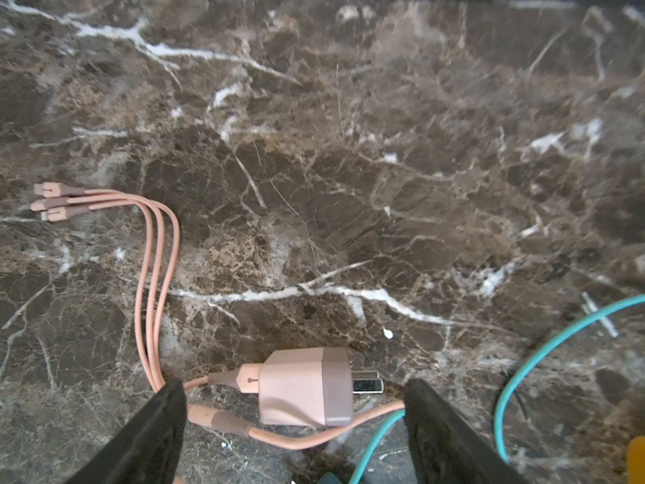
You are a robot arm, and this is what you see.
please estimate depth for pixel [597, 194]
Approximately 183 mm
How far away does pixel [555, 181] sit from the point where this was shot?
Approximately 184 mm
What depth does the camera see pixel [313, 172] at?
Approximately 186 mm
How far does pixel [179, 347] lie from the point of view of this shot?
Approximately 170 mm
Find the depth of pixel [227, 142].
Approximately 189 mm
Please give distance of pixel [179, 347] from pixel [313, 172].
Approximately 142 mm
